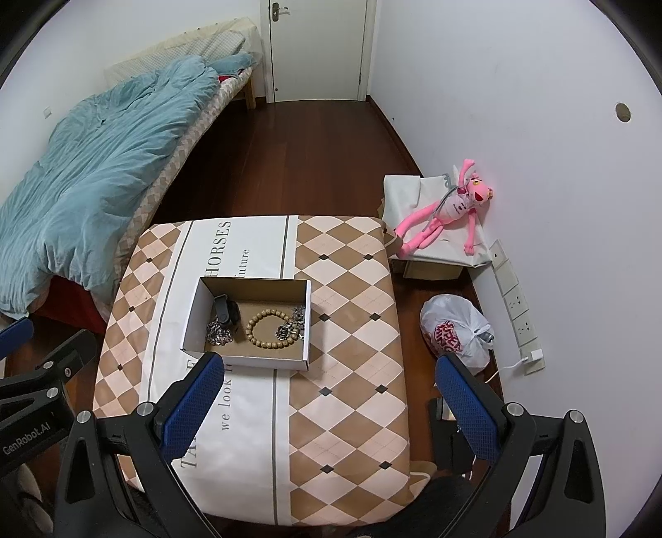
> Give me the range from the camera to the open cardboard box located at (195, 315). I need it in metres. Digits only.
0.342
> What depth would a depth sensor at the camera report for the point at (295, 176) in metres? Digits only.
1.296
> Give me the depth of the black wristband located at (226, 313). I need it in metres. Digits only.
0.349
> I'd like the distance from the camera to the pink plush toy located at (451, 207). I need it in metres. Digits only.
0.788
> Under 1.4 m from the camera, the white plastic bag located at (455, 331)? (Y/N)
Y
